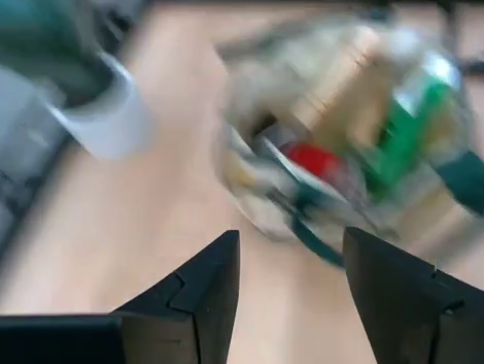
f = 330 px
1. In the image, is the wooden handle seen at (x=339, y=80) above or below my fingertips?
above
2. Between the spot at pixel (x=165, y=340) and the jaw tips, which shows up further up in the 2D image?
the jaw tips
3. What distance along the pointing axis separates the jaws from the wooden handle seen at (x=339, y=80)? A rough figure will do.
around 184 millimetres
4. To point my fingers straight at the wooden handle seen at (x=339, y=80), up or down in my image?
up
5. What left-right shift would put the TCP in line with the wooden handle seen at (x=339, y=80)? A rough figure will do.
right by 55 millimetres
